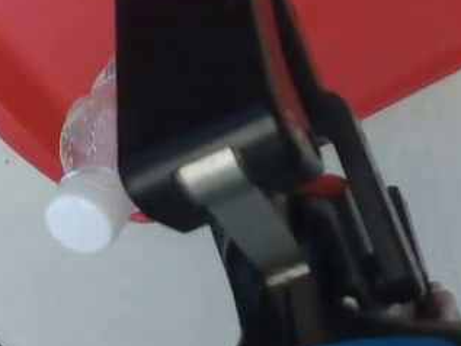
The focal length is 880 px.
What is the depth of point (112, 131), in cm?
38.2
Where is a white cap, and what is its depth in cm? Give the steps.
Pixel: (89, 211)
Opposite edges: (59, 188), (121, 229)
Size in pixels = sqrt((121 - 59)^2 + (229 - 188)^2) = 74 px
Physical size: about 3.0 cm
Depth = focal length * physical size / size in pixels = 880 * 3.0 / 74 = 35.7 cm
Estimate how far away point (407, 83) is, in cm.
53.1
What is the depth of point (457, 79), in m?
0.54
